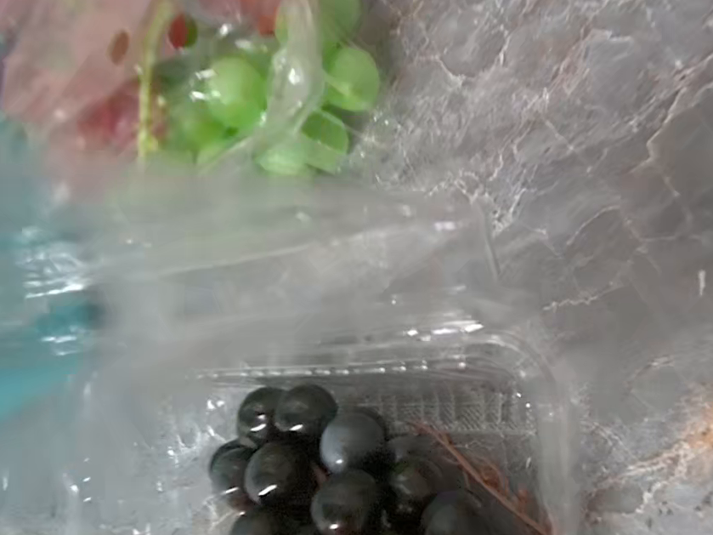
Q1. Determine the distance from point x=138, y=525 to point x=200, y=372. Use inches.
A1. 3

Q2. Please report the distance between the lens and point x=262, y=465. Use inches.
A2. 7

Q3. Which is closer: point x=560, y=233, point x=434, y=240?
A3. point x=560, y=233

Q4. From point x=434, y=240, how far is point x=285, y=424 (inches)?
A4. 3

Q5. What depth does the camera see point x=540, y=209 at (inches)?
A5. 7

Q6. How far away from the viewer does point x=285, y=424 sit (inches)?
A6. 7

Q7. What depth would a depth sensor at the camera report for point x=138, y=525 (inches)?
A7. 11

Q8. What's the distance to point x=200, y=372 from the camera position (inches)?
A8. 10

